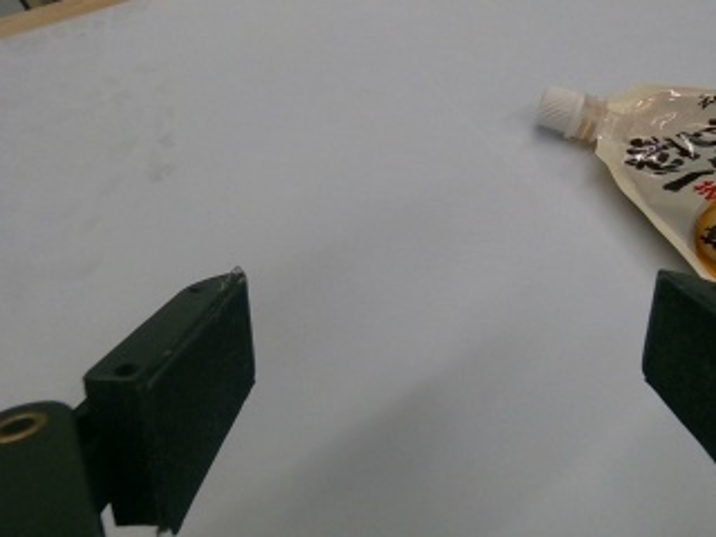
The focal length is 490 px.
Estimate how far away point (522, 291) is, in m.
0.171
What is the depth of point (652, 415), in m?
0.143
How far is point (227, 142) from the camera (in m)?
0.228
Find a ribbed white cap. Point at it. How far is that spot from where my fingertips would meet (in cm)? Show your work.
Where the fingertips would meet: pixel (440, 296), depth ≈ 11.2 cm
Ribbed white cap: pixel (562, 101), depth ≈ 20.6 cm
Forward = object depth - fingertip depth = 20.6 - 11.2 = 9.4 cm
Right of the fingertips ≈ 6.1 cm
Down from the fingertips ≈ -7.7 cm
Straight-line distance = √(forward² + right² + down²) = √(9.4² + 6.1² + (-7.7)²) = 13.6 cm
